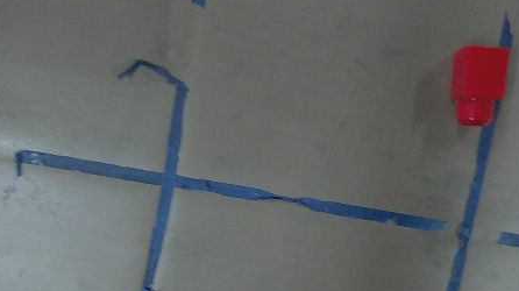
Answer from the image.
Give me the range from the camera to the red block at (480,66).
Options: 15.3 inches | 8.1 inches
15.3 inches

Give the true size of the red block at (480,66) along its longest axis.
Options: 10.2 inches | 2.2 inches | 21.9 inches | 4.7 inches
2.2 inches

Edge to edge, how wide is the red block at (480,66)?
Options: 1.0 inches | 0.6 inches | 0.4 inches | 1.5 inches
1.5 inches

